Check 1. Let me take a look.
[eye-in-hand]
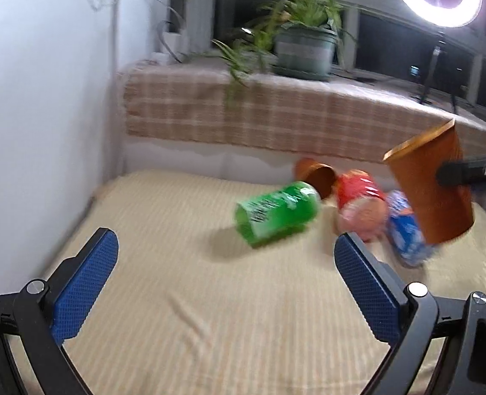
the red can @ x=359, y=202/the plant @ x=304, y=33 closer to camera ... the red can
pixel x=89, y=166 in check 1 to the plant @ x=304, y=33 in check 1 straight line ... 503 millimeters
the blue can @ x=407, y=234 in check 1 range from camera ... 327 millimeters
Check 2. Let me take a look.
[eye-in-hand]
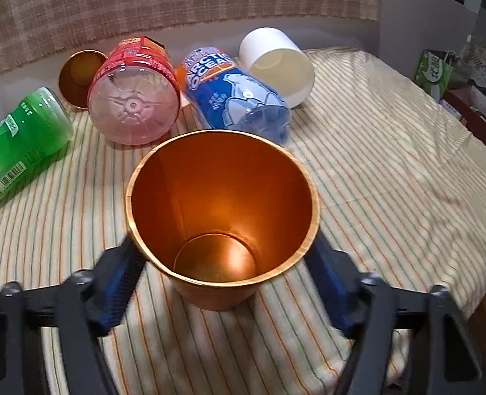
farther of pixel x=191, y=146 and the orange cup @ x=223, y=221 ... the orange cup @ x=223, y=221
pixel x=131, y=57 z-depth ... 175 millimeters
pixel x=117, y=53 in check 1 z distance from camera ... 414 millimeters
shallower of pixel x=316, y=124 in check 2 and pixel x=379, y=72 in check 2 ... pixel x=316, y=124 in check 2
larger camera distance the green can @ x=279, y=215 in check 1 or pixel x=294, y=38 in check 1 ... pixel x=294, y=38 in check 1
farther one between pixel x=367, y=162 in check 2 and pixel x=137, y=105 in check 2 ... pixel x=367, y=162 in check 2
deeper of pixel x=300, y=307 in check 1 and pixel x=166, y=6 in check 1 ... pixel x=166, y=6 in check 1
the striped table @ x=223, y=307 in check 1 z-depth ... 272 millimeters
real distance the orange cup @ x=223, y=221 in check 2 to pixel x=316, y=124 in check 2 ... 170 millimeters
